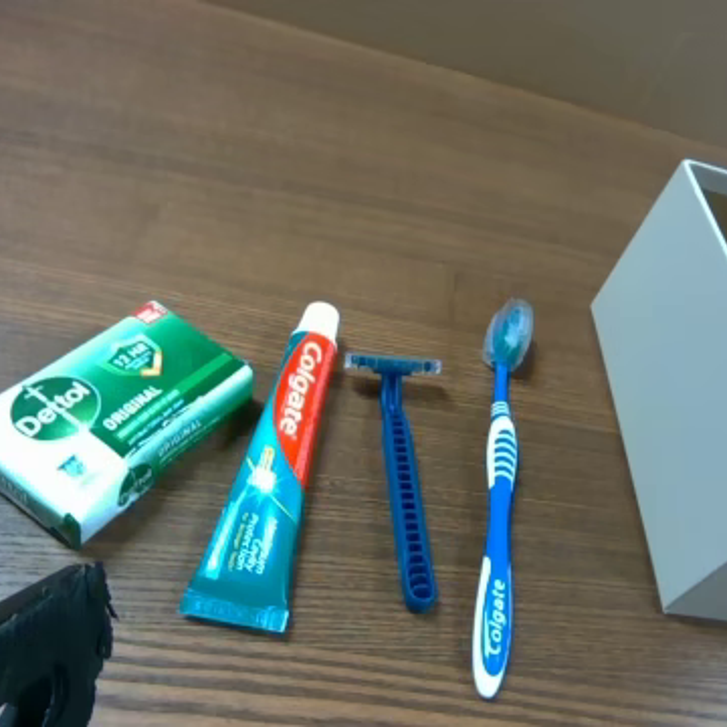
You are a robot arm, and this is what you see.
the green soap carton located at (69, 443) long side:
0.085 m
the green soap carton located at (69, 443) width estimate:
0.054 m
